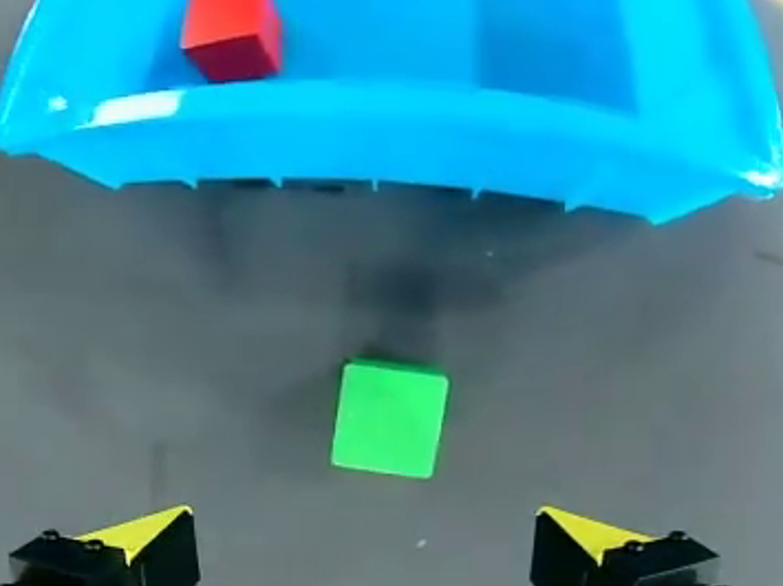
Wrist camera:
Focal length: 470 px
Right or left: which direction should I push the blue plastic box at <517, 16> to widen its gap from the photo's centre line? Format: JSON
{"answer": "right"}
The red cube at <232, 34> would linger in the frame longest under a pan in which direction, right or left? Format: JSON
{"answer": "left"}
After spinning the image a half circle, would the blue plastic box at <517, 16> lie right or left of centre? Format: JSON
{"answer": "left"}
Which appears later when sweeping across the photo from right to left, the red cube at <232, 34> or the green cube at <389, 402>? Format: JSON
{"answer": "the red cube"}
